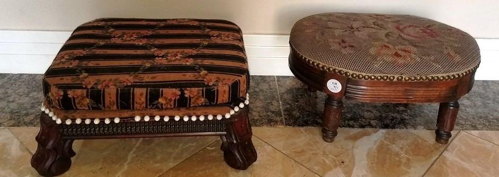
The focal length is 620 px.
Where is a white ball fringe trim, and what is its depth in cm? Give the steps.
Pixel: (148, 117)
Edges: (43, 111), (248, 103)
Apparent span = √((248 - 43)² + (111 - 103)²) = 205 px
Actual span ≈ 36.9 cm
Distance from the camera = focal length · actual span / apparent span = 620 · 36.9 / 205 = 111.6 cm
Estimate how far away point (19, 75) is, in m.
1.559
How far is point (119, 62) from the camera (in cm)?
112.7
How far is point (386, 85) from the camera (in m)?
1.172
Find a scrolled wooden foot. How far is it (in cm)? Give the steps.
Pixel: (239, 142)
Edges: (238, 113), (239, 169)
Apparent span = √((239 - 238)² + (169 - 113)²) = 56 px
Actual span ≈ 10.6 cm
Distance from the camera = focal length · actual span / apparent span = 620 · 10.6 / 56 = 117.4 cm
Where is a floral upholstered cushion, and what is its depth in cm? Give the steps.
Pixel: (148, 68)
Edges: (44, 76), (246, 61)
Apparent span = √((246 - 44)² + (76 - 61)²) = 203 px
Actual span ≈ 36.5 cm
Distance from the camera = focal length · actual span / apparent span = 620 · 36.5 / 203 = 111.5 cm
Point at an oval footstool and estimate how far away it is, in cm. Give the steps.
Pixel: (384, 63)
Edges: (292, 52), (473, 73)
Apparent span = √((473 - 292)² + (73 - 52)²) = 182 px
Actual span ≈ 35.1 cm
Distance from the camera = focal length · actual span / apparent span = 620 · 35.1 / 182 = 119.6 cm
